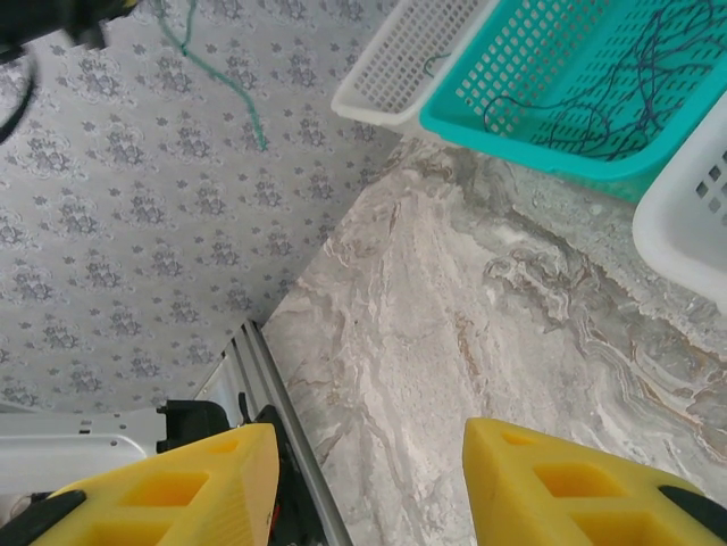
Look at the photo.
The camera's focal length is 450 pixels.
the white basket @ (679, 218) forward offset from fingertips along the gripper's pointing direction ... 15.2 centimeters.
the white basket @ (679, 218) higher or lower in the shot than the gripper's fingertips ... Higher.
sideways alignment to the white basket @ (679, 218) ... 16.6 centimeters right.
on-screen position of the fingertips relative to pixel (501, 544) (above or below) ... Above.
